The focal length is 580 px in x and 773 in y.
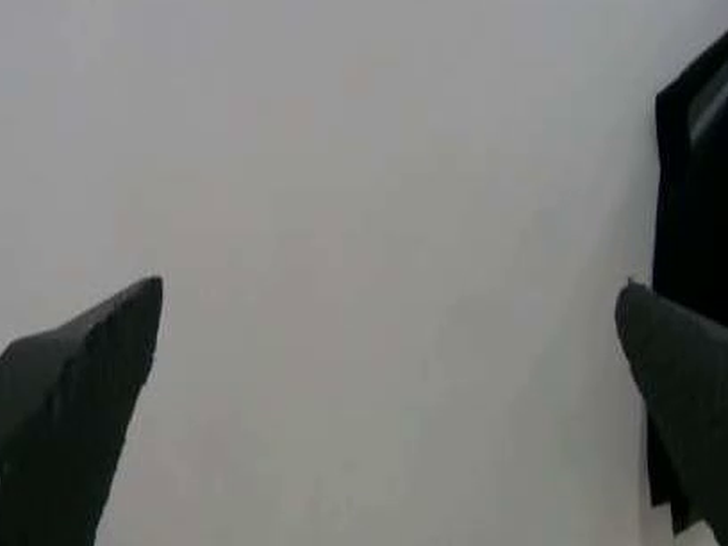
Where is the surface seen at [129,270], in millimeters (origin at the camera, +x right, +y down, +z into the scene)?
(-199, -2, 482)

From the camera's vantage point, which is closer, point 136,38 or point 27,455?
point 27,455

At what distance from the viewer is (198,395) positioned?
50.3cm

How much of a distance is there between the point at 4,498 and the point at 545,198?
448 mm

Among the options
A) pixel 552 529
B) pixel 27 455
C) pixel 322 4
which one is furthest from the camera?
pixel 552 529

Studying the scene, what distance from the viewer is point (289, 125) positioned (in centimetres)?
45.9

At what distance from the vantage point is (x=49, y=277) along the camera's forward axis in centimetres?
48.3

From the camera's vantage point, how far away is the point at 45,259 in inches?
18.90

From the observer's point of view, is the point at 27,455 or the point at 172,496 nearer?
the point at 27,455

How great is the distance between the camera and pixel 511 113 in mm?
458

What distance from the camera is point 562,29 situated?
0.446 m

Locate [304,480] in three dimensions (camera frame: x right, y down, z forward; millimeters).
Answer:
(-54, 142, 520)

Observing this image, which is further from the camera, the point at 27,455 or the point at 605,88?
the point at 605,88

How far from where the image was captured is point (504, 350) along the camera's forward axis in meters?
0.496

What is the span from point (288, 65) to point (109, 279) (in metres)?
0.204

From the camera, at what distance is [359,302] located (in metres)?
0.487

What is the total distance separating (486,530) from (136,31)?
43.8cm

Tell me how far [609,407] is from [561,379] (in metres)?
0.048

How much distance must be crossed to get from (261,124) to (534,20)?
0.710 feet

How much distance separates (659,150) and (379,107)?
221 millimetres

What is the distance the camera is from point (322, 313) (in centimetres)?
48.9

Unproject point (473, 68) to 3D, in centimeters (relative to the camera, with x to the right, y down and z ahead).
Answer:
(8.4, -11.7, 45.1)

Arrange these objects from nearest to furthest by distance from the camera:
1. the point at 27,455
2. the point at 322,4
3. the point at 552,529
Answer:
1. the point at 27,455
2. the point at 322,4
3. the point at 552,529
